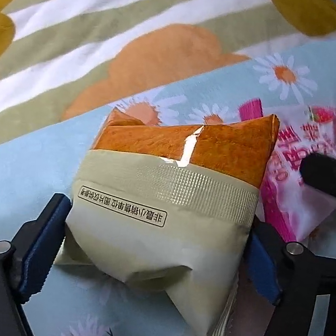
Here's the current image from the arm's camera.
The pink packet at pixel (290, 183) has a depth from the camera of 137 mm.
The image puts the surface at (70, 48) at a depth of 340 mm.
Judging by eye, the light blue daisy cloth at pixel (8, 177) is 147 mm from the camera.
